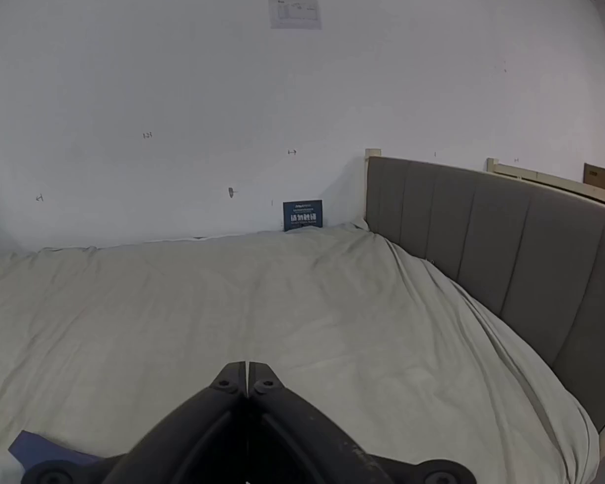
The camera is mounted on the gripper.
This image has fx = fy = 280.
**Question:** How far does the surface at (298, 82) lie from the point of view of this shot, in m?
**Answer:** 1.08 meters

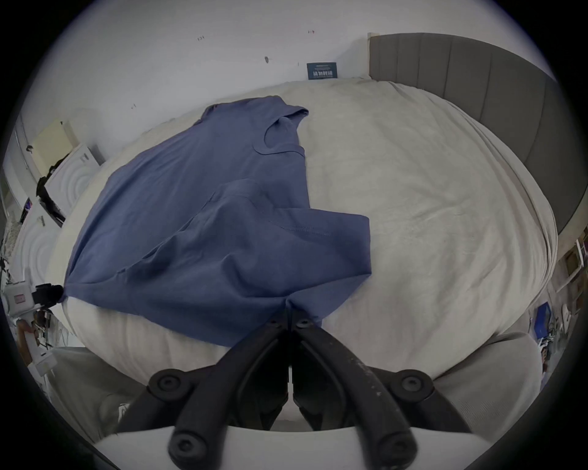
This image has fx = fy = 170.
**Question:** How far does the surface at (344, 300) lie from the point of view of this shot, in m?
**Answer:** 0.11 meters

